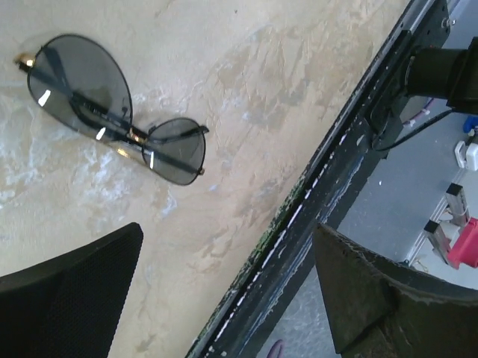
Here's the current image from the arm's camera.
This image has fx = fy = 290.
### Point to the sunglasses, then give the depth in cm.
(112,112), 21cm

